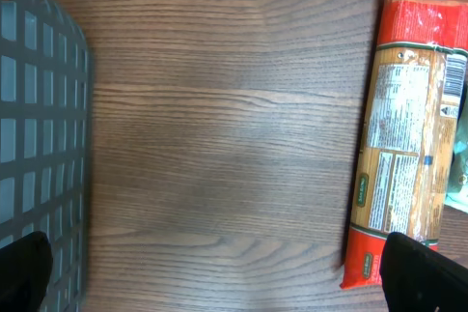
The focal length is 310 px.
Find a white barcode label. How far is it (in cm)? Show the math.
Pixel: (456, 60)
Opposite edges: (451, 102), (457, 54)
Size in pixels = √((457 − 451)² + (102 − 54)²) = 48 px
Actual size ≈ 4.5 cm
Depth = focal length × actual size ÷ size in pixels = 310 × 4.5 ÷ 48 = 29.1 cm
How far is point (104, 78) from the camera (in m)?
0.350
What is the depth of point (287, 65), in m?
0.332
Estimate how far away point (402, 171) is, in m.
0.289
